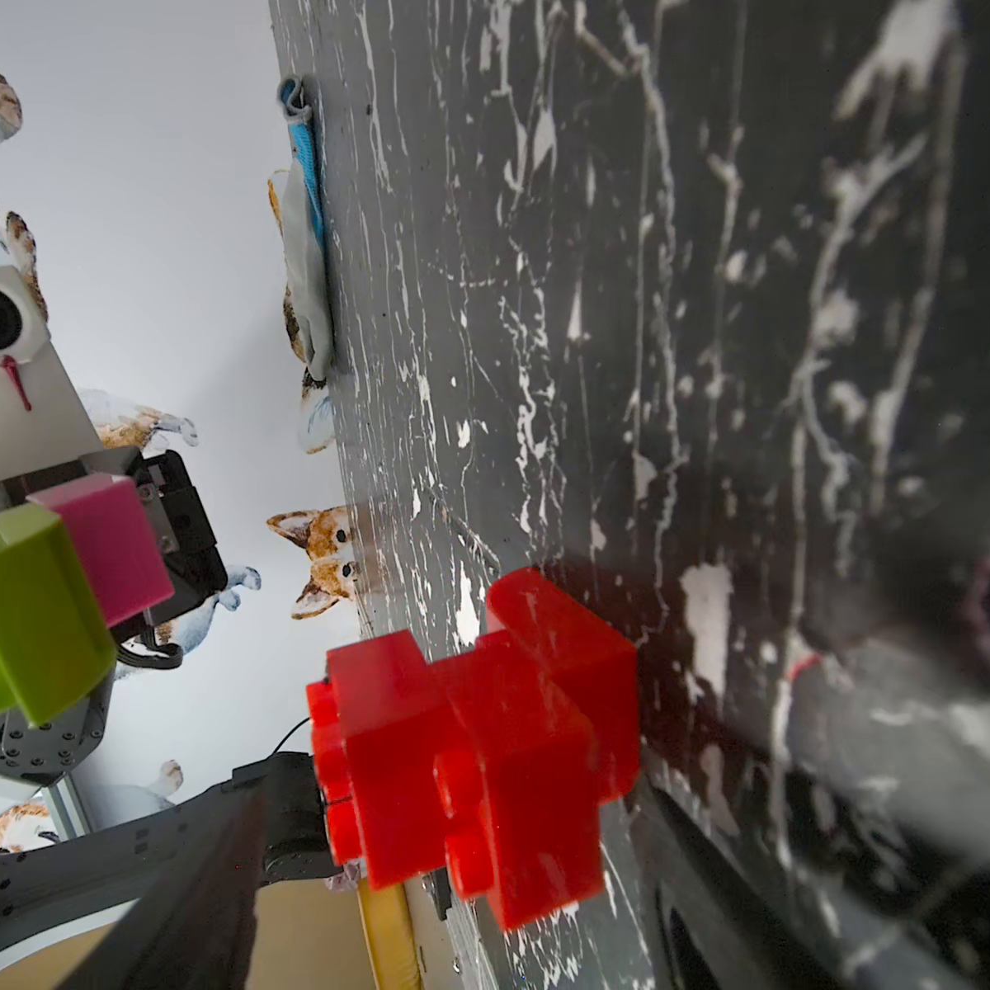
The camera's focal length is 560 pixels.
Input: Which way should I push the red lego @ x=475, y=754 to get it farther from the green brick @ x=13, y=600: left or right, from the camera's view?
Output: right
Input: Suppose a toss meant for the green brick @ x=13, y=600 hit the red lego @ x=475, y=754 instead. Did it go wide to the right or left of the target, as seen by the camera?
Output: right
